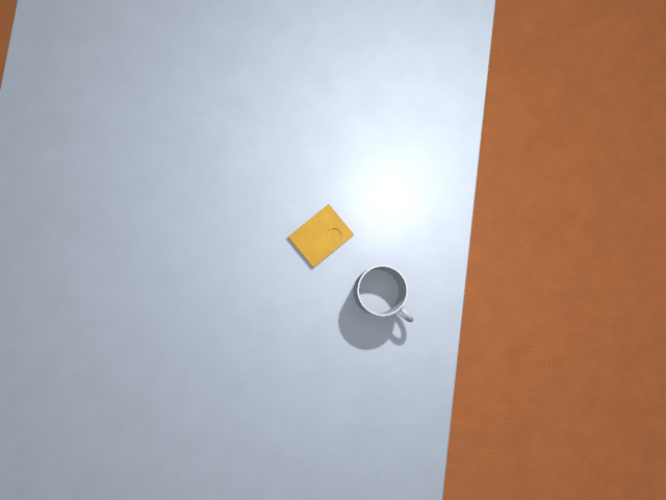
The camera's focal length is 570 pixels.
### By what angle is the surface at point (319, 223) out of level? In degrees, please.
0

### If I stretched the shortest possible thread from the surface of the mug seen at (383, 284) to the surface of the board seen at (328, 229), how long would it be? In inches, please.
2.7

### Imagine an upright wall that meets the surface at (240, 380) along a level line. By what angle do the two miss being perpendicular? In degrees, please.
0

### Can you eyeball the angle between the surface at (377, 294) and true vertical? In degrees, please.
90

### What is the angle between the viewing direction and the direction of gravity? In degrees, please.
6

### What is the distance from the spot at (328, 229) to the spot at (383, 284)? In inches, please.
5.9

